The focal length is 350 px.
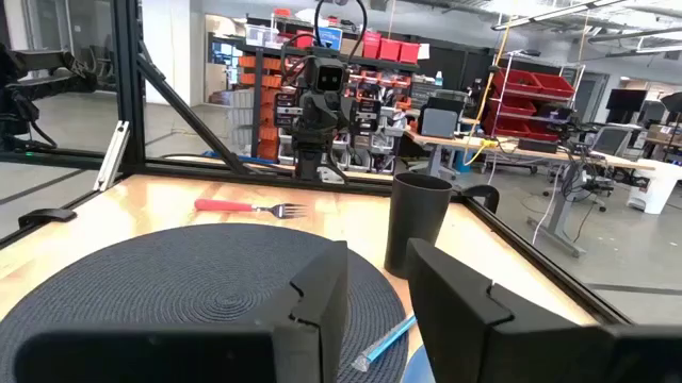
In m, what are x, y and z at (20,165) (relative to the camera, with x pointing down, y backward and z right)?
(-0.058, -0.703, -0.661)

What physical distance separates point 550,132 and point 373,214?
479.1 cm

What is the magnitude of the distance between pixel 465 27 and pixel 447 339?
547.0 centimetres

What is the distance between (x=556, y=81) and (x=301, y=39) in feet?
11.956

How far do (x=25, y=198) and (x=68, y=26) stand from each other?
5.453 meters

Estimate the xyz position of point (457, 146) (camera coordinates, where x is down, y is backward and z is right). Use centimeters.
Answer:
(-31.3, -228.0, 76.5)

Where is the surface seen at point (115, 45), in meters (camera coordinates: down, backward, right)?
(-0.272, -0.626, -0.415)

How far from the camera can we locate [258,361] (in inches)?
1.40

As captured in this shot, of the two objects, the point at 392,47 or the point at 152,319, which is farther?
the point at 392,47

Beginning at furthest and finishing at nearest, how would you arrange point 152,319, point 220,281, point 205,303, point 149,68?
point 149,68 > point 220,281 > point 205,303 > point 152,319

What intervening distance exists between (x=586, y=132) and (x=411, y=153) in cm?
166.9

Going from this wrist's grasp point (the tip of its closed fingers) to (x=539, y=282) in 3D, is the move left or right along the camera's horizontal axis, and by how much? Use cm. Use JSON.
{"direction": "right", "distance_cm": 27.0}

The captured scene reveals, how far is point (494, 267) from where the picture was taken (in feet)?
1.694

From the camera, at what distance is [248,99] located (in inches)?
107.71

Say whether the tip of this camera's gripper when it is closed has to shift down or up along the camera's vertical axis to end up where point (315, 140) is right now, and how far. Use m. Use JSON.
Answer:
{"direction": "up", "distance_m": 0.127}

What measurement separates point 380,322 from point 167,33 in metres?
5.628

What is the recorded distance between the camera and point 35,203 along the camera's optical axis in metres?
0.547

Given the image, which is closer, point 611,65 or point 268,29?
point 268,29

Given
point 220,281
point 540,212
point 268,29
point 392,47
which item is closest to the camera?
point 220,281

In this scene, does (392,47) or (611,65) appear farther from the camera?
(611,65)

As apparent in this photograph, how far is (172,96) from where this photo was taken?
672 millimetres

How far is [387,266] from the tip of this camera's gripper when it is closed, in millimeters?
375

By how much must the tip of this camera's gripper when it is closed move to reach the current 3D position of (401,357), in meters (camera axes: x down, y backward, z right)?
(0.133, -0.208, 0.044)

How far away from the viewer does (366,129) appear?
62.2 centimetres

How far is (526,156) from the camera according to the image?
2.387 m

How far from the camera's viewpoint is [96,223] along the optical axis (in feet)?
1.610

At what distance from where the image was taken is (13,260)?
0.389 meters
